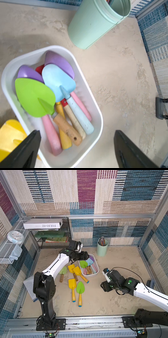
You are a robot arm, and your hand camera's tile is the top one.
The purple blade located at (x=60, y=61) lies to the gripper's left.
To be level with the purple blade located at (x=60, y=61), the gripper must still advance 0.158 m.
